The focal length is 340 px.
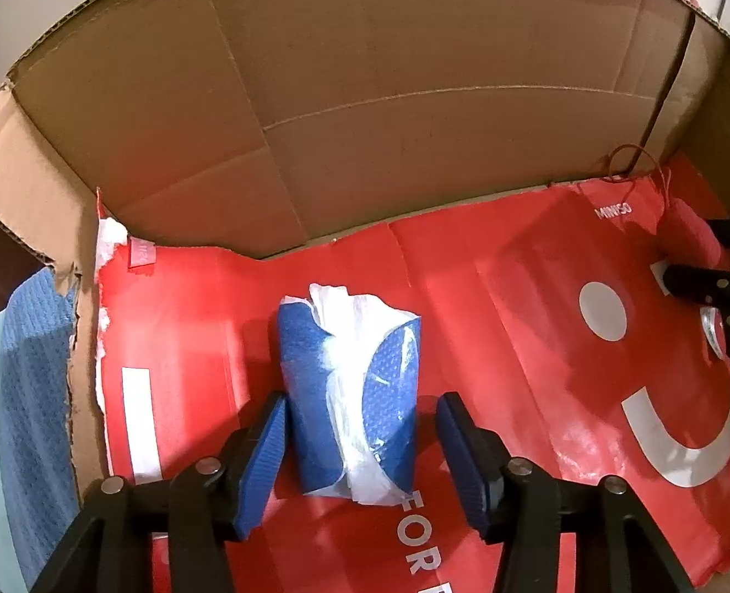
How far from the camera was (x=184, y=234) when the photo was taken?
0.126m

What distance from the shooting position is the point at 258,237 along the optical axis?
0.145 meters

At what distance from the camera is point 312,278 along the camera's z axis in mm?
152

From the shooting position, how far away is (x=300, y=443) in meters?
0.107

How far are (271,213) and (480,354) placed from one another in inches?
4.06

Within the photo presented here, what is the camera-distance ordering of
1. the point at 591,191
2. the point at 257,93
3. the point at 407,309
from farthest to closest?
the point at 591,191 → the point at 407,309 → the point at 257,93

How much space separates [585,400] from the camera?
118mm

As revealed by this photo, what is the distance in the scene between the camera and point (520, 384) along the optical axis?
0.407 feet

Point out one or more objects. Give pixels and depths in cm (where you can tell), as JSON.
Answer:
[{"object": "blue towel", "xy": [34, 375]}, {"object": "cardboard box", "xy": [365, 100], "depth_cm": 10.2}]

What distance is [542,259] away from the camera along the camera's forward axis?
14.8cm

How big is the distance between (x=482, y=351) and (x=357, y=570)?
0.100m

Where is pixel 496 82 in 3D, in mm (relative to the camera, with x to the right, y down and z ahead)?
(50, -82, 103)

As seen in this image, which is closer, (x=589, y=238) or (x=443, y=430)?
(x=443, y=430)

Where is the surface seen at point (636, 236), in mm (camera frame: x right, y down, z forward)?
(163, -38, 154)

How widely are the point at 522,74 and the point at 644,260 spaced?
0.127m

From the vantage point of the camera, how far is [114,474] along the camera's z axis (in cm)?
6.8

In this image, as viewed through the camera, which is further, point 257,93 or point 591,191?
point 591,191

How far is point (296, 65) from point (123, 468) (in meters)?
0.131
